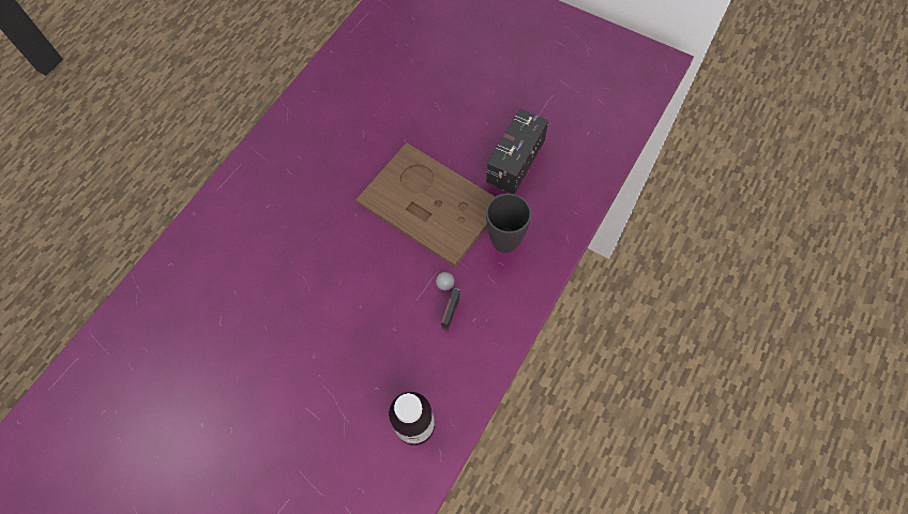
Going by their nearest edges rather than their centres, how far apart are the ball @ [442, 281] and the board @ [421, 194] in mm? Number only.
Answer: 17
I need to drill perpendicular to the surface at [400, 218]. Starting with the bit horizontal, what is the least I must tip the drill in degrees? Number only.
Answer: 90
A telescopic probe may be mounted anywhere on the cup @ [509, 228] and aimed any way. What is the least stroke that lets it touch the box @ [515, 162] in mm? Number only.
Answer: 48
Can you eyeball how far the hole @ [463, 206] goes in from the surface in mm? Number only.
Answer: 4
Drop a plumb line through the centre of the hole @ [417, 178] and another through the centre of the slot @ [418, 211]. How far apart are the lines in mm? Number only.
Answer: 55
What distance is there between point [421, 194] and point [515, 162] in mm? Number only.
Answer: 143
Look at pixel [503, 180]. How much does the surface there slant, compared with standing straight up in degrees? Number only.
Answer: 0
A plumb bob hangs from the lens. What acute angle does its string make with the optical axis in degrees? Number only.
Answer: 25
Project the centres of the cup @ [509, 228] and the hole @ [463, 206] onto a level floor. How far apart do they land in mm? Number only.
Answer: 78
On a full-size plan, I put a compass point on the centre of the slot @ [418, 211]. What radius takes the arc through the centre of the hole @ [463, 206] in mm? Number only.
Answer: 64
